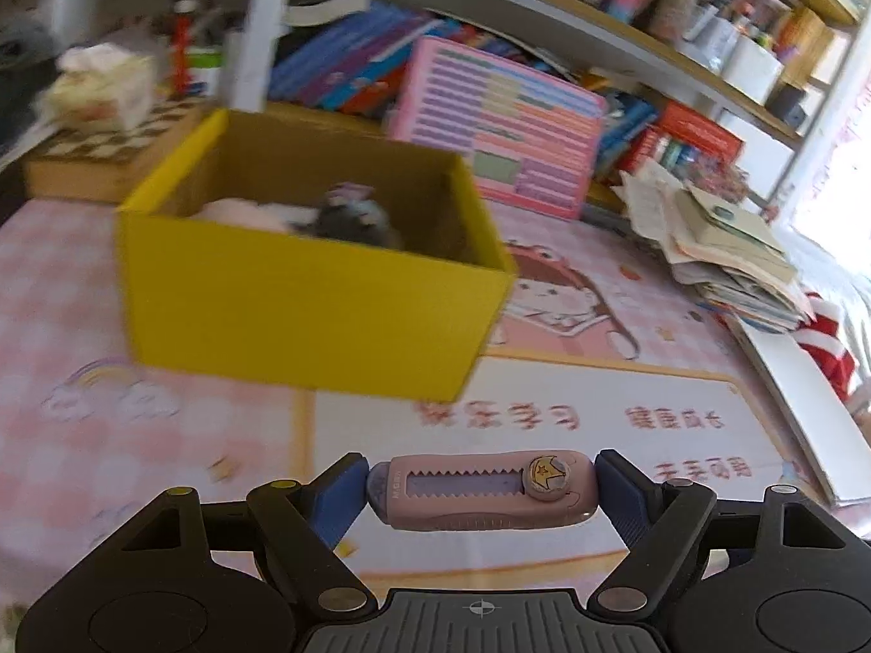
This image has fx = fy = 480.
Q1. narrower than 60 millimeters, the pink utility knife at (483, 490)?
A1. yes

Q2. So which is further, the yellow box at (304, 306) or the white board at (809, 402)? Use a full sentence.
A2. Between the yellow box at (304, 306) and the white board at (809, 402), the one lying at greater depth is the white board.

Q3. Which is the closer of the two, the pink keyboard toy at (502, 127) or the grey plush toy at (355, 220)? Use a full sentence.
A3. When the pink keyboard toy at (502, 127) and the grey plush toy at (355, 220) are compared by distance to the camera, the closer is the grey plush toy.

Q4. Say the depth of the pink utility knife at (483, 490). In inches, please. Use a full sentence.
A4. In camera coordinates, the pink utility knife at (483, 490) has a depth of 5.2 inches.

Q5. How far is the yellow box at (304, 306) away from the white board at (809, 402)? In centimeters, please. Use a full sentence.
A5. Measured in 3D, the distance from the yellow box at (304, 306) to the white board at (809, 402) is 63.5 centimeters.

